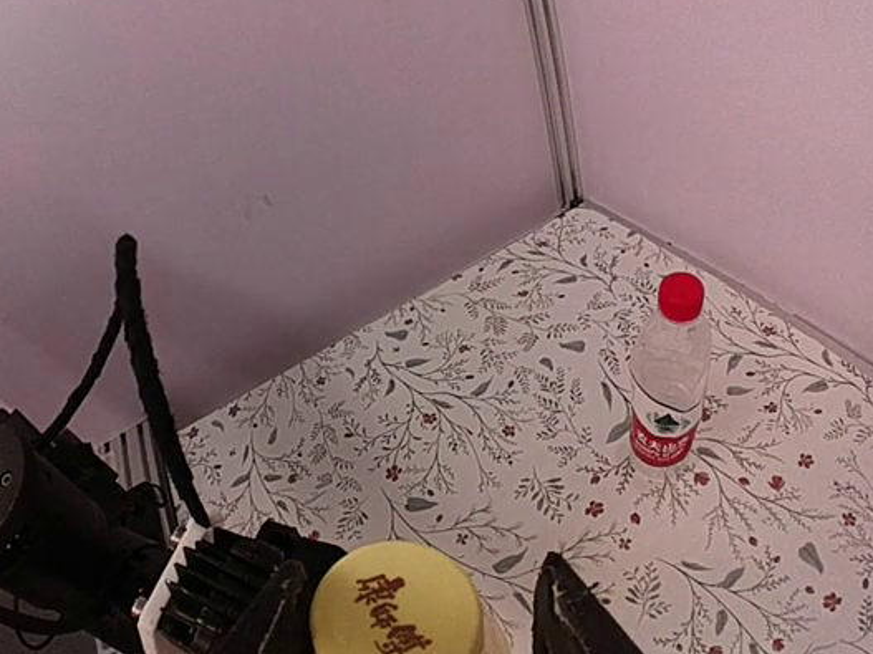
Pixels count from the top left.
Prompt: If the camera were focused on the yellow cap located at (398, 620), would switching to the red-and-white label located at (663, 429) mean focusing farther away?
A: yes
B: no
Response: A

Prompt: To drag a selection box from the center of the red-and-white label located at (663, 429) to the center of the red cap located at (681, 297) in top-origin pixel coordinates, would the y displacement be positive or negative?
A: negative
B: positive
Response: A

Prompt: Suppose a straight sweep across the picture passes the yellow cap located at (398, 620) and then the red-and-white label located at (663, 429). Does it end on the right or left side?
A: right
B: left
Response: A

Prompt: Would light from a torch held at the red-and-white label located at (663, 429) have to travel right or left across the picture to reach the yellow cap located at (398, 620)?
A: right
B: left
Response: B

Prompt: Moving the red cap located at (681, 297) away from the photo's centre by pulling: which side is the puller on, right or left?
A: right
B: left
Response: A

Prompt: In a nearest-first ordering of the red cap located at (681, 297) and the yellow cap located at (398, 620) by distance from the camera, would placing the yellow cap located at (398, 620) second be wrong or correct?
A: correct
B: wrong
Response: B

